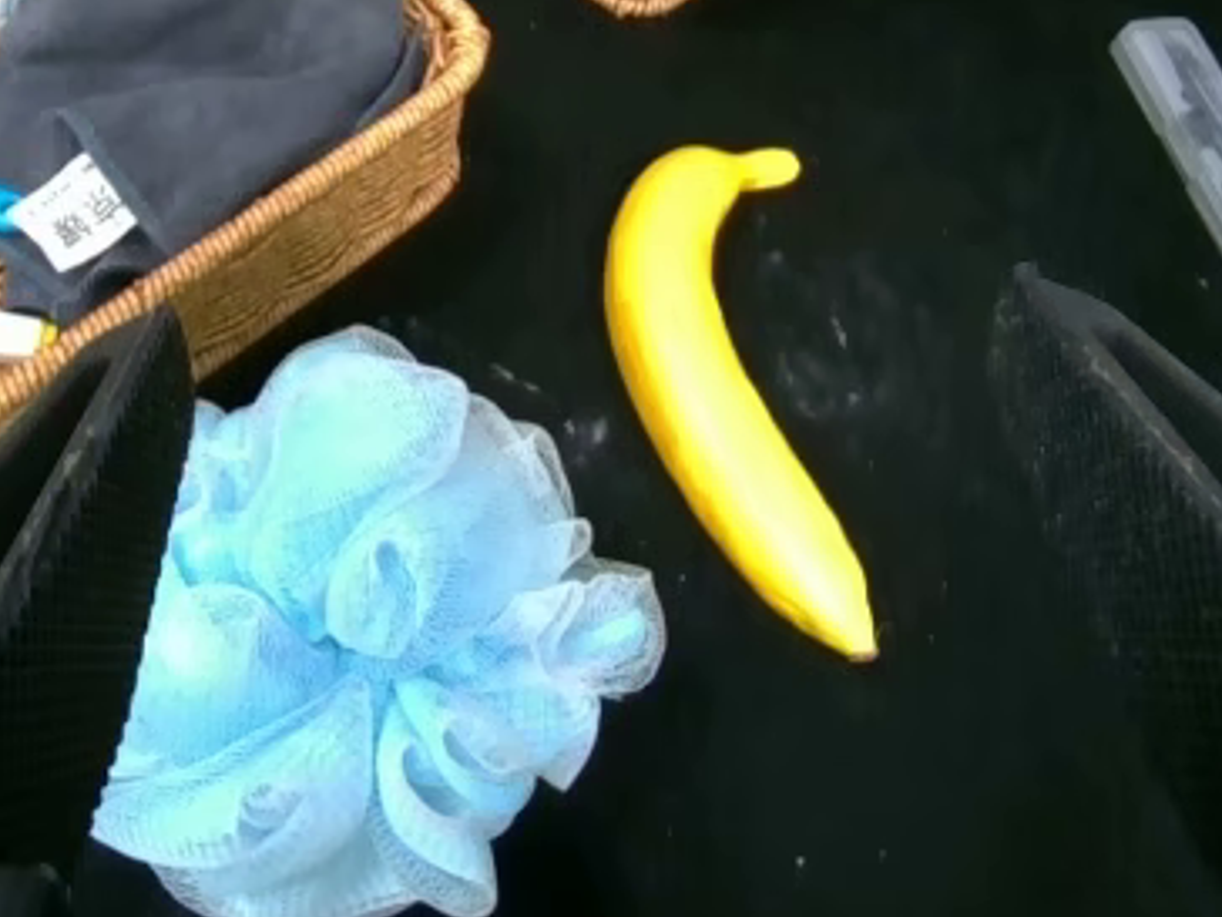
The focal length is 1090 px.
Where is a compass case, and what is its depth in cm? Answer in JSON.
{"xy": [1216, 142], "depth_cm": 44.2}
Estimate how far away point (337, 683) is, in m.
0.23
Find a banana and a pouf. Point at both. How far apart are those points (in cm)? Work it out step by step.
Banana: pixel (726, 394), depth ≈ 34.1 cm
Pouf: pixel (364, 626), depth ≈ 22.6 cm
Offset across the image ≈ 10.9 cm
Depth offset = 34.1 − 22.6 = 11.5 cm
Straight-line distance = √(offset across the image² + depth offset²) = √(10.9² + 11.5²) = 15.8 cm
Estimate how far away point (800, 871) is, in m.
0.31
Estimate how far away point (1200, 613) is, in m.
0.09
